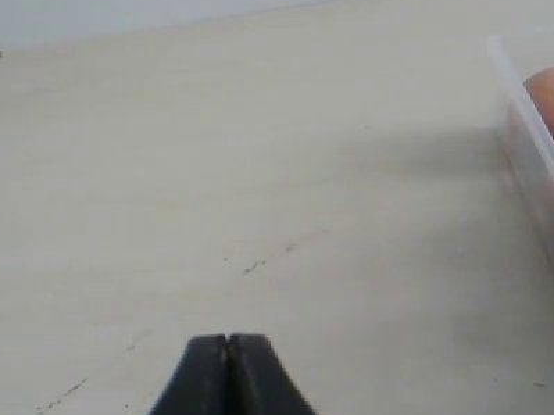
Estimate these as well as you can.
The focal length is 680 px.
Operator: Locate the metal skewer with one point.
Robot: No metal skewer in this image
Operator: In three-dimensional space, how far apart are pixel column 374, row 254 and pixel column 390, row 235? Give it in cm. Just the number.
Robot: 1.9
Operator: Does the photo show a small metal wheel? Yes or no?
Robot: No
